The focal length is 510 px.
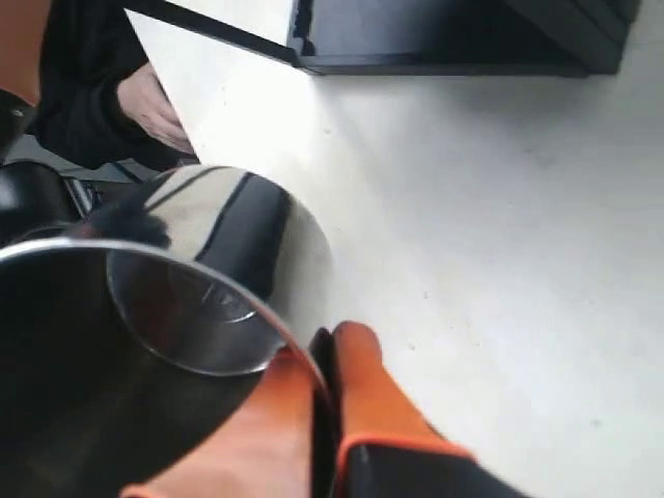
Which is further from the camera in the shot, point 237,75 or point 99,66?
point 99,66

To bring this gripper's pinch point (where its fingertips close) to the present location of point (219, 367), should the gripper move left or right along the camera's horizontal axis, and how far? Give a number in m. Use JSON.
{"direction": "left", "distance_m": 0.034}

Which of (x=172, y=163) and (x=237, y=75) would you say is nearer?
(x=237, y=75)

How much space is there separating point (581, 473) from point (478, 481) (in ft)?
0.772

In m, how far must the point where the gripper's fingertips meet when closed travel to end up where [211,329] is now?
0.056

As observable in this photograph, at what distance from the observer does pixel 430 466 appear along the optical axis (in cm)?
6.6

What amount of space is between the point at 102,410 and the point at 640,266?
0.228 metres

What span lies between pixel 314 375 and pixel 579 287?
8.17 inches

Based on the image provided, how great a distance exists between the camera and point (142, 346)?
6.18 inches

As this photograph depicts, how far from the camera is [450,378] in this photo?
1.001ft

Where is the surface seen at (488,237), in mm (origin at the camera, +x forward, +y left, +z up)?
(291, -89, -5)

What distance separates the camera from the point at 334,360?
0.326 feet

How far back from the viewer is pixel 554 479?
0.860 feet

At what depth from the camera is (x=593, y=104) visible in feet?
0.835

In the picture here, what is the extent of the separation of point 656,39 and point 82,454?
278 millimetres

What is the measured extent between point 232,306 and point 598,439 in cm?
19.6

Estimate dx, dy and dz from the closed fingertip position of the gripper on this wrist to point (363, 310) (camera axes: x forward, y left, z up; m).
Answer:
(0.236, -0.024, -0.026)

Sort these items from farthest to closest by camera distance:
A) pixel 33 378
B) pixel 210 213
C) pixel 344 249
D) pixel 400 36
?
pixel 344 249 > pixel 400 36 > pixel 33 378 > pixel 210 213

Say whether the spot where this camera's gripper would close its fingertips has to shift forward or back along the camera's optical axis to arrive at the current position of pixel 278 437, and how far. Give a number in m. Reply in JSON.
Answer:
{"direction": "back", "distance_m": 0.048}

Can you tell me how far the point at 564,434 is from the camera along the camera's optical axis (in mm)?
258

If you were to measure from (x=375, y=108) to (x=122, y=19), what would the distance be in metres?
0.616

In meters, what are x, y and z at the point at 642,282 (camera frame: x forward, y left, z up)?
(0.236, -0.143, -0.025)

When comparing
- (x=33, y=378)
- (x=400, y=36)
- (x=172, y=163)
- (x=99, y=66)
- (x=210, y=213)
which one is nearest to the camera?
(x=210, y=213)

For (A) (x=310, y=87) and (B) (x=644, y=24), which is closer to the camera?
(B) (x=644, y=24)

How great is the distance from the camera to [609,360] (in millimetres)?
245

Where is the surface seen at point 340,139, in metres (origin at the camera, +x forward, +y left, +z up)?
(0.377, -0.008, 0.065)

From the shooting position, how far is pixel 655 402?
231mm
